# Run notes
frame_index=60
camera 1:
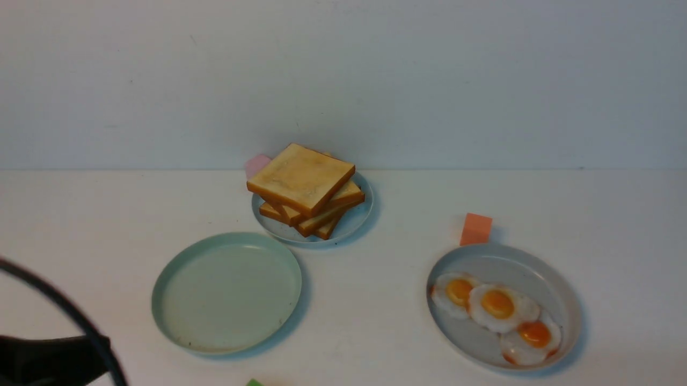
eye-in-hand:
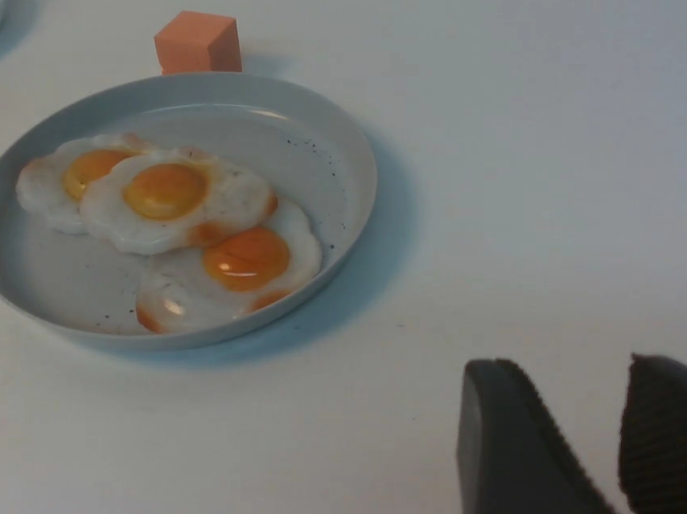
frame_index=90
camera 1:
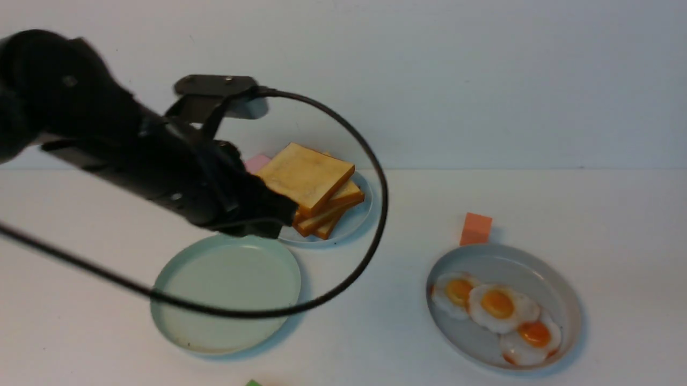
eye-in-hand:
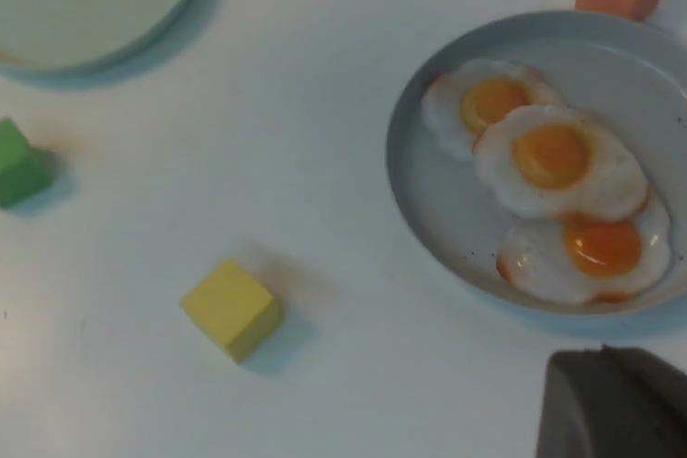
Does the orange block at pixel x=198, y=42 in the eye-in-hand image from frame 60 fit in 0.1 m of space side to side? yep
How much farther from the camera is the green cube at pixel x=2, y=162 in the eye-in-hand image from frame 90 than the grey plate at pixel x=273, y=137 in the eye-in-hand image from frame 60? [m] 0.09 m
